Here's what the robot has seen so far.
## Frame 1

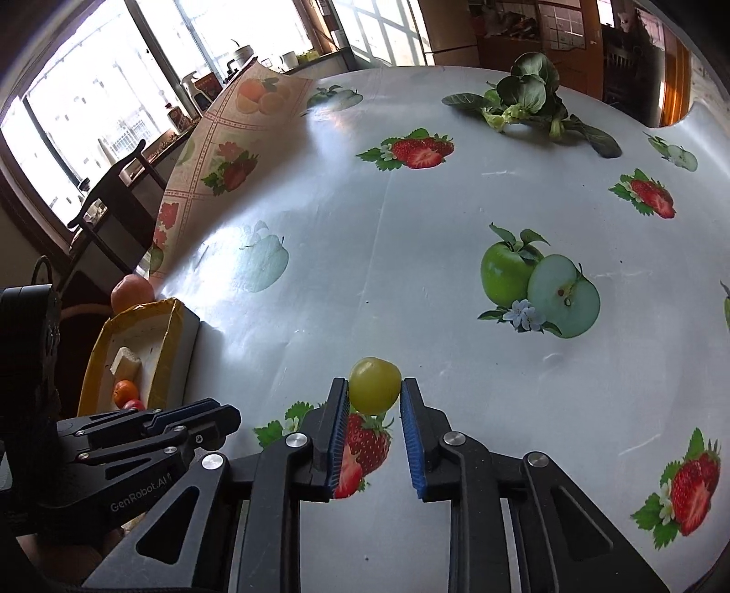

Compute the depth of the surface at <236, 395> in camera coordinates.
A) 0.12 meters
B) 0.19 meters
B)
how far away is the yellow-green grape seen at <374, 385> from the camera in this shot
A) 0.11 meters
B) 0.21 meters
A)
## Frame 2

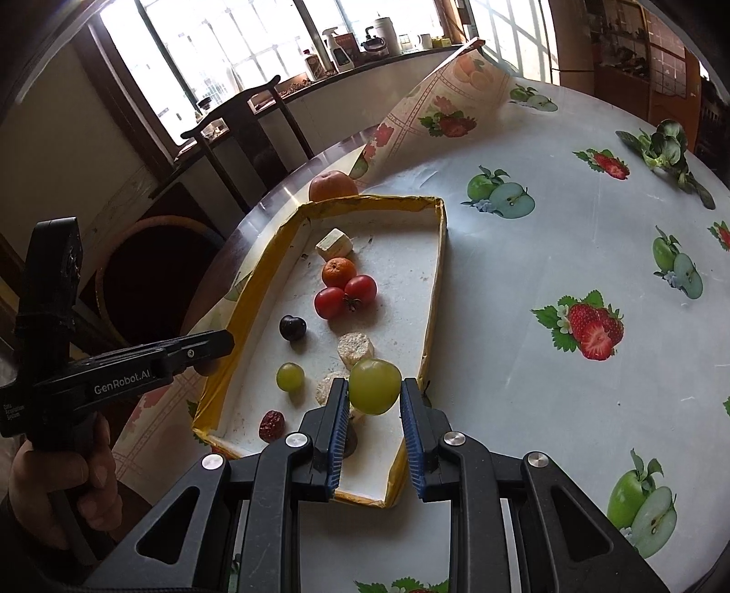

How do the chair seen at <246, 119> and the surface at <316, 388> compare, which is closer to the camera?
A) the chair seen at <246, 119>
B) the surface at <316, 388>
B)
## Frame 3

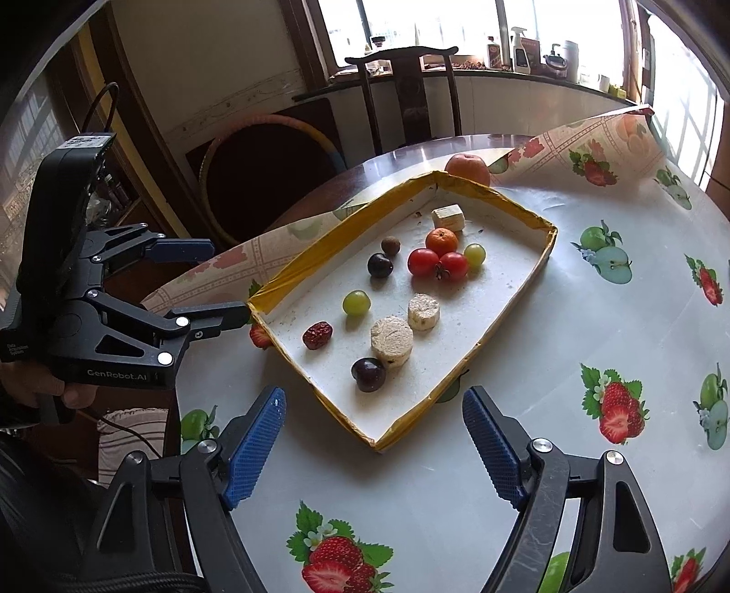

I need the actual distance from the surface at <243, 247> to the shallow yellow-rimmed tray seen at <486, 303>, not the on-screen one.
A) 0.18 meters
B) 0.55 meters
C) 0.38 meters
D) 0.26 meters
D)
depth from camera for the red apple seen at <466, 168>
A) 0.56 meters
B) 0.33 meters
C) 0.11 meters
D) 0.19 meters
B)
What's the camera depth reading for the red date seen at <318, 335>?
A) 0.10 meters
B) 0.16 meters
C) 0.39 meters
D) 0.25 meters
D)
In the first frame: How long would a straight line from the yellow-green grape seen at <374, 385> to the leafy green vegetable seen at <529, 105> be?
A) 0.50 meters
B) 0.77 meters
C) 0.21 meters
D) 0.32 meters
D)
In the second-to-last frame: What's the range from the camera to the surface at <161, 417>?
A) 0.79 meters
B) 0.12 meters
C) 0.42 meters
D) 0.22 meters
D)
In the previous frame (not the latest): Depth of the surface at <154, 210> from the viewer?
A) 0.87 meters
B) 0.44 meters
A)
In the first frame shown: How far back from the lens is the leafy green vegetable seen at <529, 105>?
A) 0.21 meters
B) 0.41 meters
A)
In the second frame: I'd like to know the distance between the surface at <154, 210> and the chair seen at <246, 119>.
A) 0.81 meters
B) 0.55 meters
B)
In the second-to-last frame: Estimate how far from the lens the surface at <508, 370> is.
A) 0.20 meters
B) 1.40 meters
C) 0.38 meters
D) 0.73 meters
A)
